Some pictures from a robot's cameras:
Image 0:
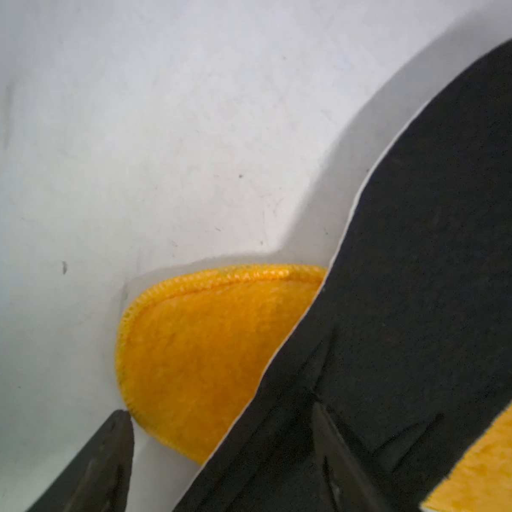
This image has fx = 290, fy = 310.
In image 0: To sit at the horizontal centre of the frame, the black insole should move left.
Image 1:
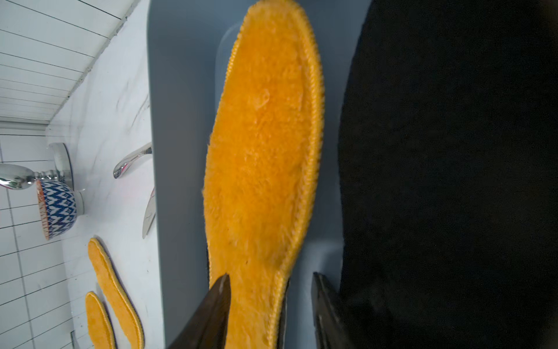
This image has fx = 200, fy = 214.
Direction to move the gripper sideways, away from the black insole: left.
